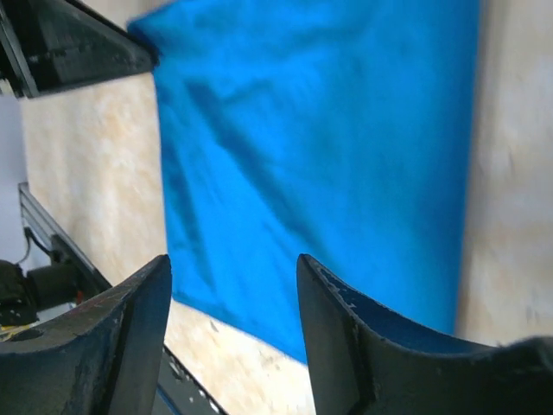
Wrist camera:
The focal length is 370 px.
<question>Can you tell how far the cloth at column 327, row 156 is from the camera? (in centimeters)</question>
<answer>21.0 centimeters</answer>
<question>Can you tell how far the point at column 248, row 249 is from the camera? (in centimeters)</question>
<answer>27.0 centimeters</answer>
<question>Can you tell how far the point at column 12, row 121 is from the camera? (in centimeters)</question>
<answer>65.7 centimeters</answer>
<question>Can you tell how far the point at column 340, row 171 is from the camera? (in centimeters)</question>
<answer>20.6 centimeters</answer>
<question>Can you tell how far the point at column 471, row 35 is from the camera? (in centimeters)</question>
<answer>15.3 centimeters</answer>
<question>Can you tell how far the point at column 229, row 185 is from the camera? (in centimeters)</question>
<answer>27.3 centimeters</answer>
